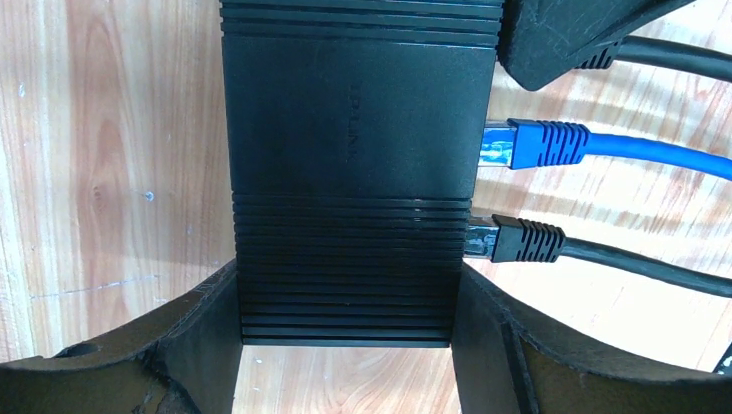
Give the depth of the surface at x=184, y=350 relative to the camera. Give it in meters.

approximately 0.08 meters

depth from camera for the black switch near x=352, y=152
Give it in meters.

approximately 0.11 meters

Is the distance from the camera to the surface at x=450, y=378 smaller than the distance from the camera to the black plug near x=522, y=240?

no

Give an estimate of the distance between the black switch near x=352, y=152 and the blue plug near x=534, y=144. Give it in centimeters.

approximately 5 centimeters

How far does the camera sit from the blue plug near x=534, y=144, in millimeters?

approximately 124 millimeters

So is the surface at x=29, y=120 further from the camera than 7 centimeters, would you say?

yes

